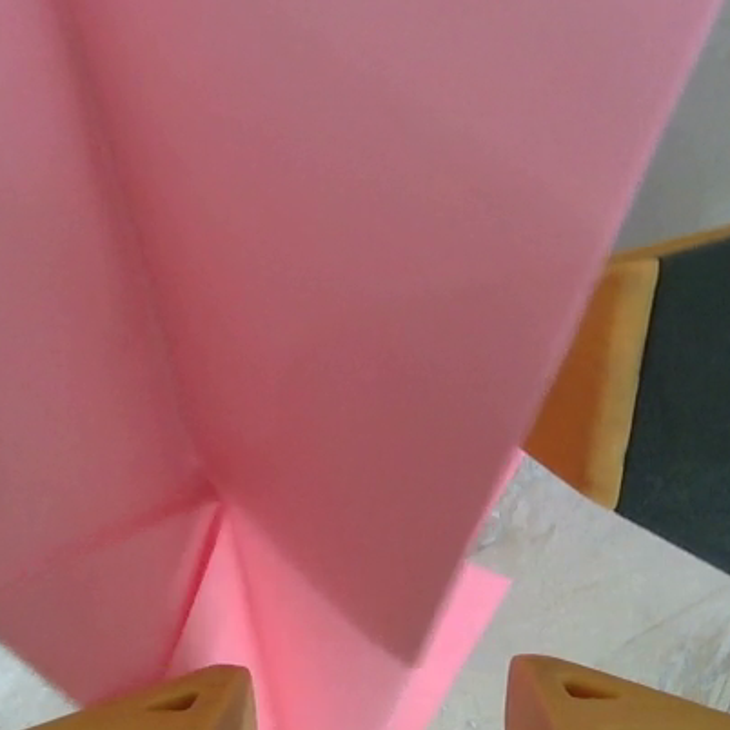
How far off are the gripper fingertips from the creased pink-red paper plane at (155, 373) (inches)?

2.1 inches

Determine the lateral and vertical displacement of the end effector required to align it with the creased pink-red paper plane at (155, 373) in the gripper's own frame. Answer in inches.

left: 1.3 inches / up: 1.3 inches

